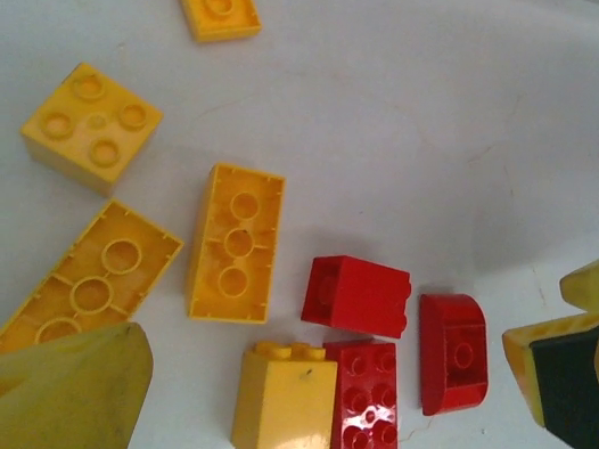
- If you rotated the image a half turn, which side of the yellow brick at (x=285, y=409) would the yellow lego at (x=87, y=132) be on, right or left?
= right
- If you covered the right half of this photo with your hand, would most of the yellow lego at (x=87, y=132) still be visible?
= yes
